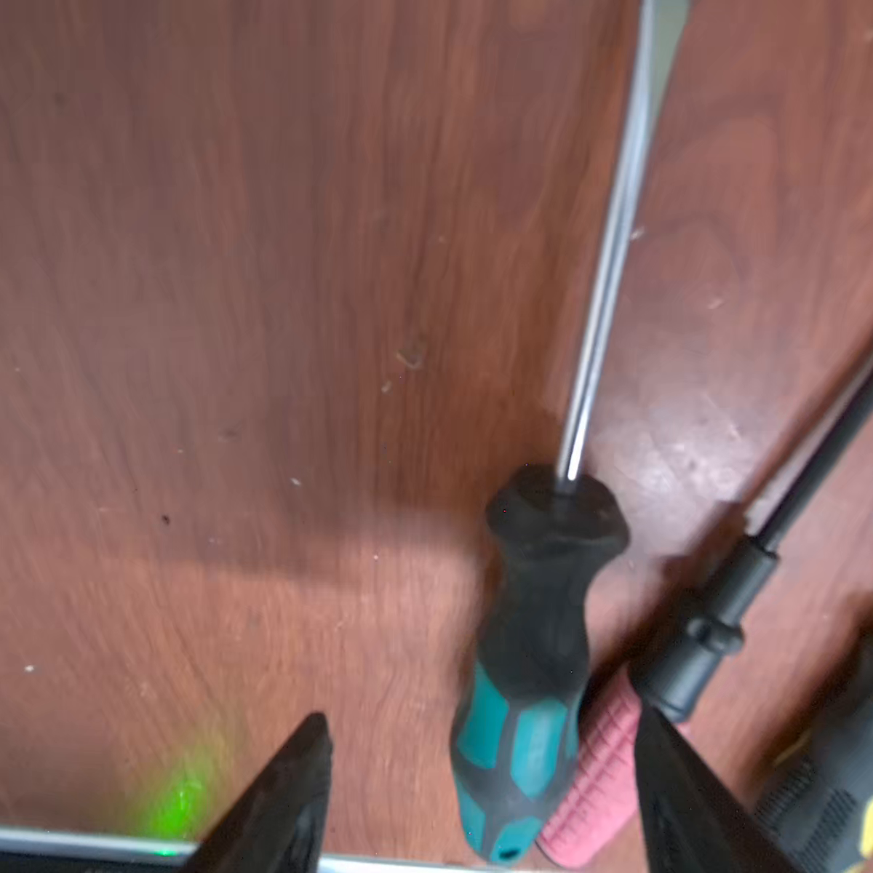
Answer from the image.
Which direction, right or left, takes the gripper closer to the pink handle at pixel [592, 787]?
right
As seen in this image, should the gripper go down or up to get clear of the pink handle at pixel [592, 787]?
up
